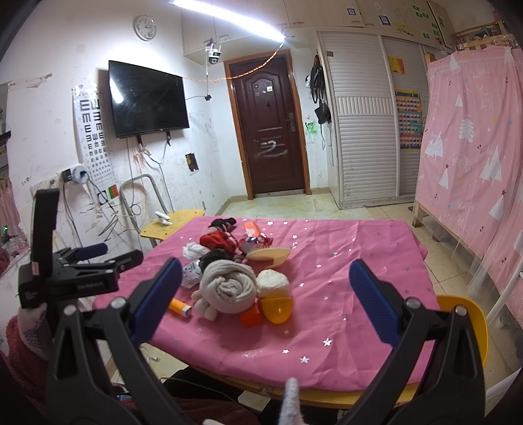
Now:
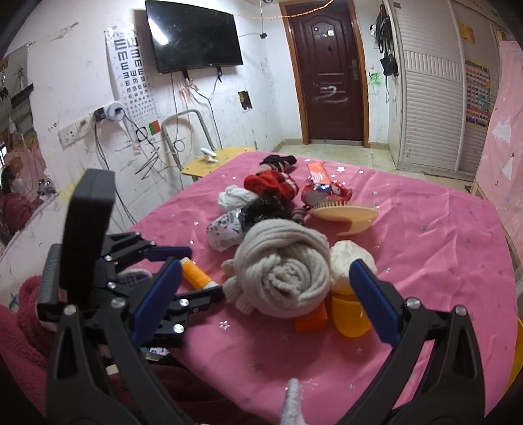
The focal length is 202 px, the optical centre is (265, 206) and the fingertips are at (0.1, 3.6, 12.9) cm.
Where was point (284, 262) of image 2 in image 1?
[227, 281]
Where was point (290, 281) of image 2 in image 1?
[230, 288]
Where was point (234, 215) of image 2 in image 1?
[195, 264]
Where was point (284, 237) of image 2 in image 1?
[225, 268]
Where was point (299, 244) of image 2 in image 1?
[235, 271]
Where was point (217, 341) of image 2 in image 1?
[197, 337]
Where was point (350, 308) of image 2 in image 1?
[271, 304]
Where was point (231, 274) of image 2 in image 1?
[198, 299]
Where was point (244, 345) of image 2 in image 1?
[214, 338]
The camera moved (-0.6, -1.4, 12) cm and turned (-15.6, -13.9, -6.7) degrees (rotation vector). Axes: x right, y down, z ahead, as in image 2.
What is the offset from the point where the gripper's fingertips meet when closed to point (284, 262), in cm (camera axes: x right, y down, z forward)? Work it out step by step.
Same point in image 1: (227, 281)
Lens distortion: too large to triangulate
Depth by eye ≈ 12.3 cm
Right of the camera = (x - centre x) * depth / focal length = (284 - 265) * 12.3 / 202 = 1.2 cm
Down from the camera = (y - centre y) * depth / focal length = (262 - 206) * 12.3 / 202 = 3.4 cm
Offset = (right, down, depth) - fingertips = (1.2, 3.4, 12.3) - (0.1, 3.6, 12.9) = (1.1, -0.2, -0.6) cm
If I closed now, would that point be between the fingertips? yes
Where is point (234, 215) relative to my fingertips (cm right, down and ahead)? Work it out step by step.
Same point in image 1: (195, 264)
Lens distortion: too large to triangulate
Depth by eye ≈ 23.7 cm
Right of the camera = (x - centre x) * depth / focal length = (234 - 265) * 23.7 / 202 = -3.6 cm
Down from the camera = (y - centre y) * depth / focal length = (215 - 206) * 23.7 / 202 = 1.1 cm
Offset = (right, down, depth) - fingertips = (-3.6, 1.1, 23.7) - (0.1, 3.6, 12.9) = (-3.7, -2.5, 10.8) cm
If I closed now, would that point be between the fingertips? no
